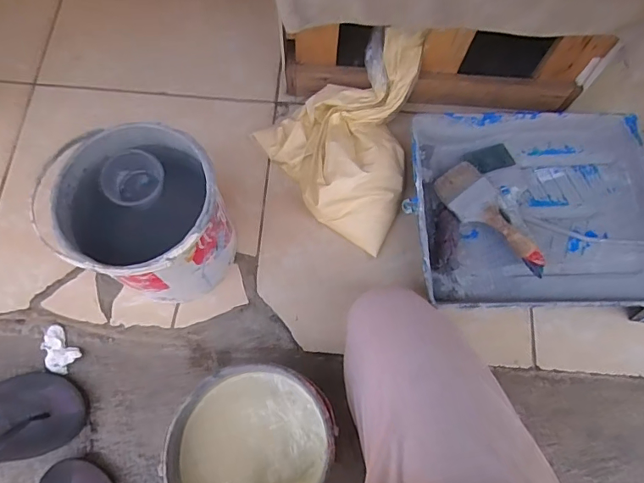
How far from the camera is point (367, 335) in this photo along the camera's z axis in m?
0.54

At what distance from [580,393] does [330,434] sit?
0.40 metres

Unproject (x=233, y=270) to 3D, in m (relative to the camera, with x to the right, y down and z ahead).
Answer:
(-0.123, 0.041, 0.656)

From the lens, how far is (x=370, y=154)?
26.34 inches

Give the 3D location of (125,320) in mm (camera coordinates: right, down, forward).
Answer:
(-268, 108, 646)

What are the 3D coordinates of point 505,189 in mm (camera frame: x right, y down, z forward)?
(256, -73, 658)

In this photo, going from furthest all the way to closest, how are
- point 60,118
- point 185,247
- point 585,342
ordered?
point 60,118, point 585,342, point 185,247

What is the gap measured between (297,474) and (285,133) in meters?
0.46

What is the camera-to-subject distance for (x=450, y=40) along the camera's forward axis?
62.1cm

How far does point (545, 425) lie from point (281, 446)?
38.7 centimetres

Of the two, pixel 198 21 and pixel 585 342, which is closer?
pixel 585 342

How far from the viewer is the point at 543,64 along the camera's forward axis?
67.0 cm

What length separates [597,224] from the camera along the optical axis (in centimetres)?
65.4

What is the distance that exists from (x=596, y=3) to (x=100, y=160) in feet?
1.99

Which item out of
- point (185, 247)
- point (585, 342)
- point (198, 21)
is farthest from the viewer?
point (198, 21)

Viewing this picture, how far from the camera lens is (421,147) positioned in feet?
2.32

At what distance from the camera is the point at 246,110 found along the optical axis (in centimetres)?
76.3

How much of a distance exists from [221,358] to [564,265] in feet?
1.62

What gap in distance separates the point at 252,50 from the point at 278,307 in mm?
450

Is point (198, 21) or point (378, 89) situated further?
point (198, 21)

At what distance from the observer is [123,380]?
2.232 feet

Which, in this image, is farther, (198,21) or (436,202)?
(198,21)

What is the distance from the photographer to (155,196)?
59.0 centimetres
